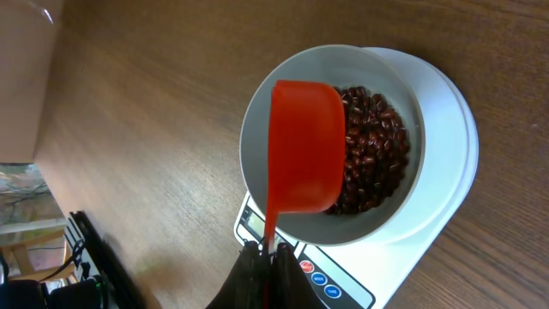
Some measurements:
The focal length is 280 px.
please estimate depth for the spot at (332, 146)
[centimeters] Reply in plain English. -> In this image, the depth of the spot at (332, 146) is roughly 10.8 cm.
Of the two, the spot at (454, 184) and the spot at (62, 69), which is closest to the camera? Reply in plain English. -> The nearer to the camera, of the spot at (454, 184) and the spot at (62, 69), is the spot at (454, 184).
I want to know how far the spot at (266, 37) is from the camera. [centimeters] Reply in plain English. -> The spot at (266, 37) is at a depth of 30.5 cm.
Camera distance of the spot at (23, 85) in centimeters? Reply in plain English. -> The spot at (23, 85) lies at roughly 70.6 cm from the camera.
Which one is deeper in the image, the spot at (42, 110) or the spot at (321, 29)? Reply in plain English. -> Comparing the spot at (42, 110) and the spot at (321, 29), the more distant object is the spot at (42, 110).
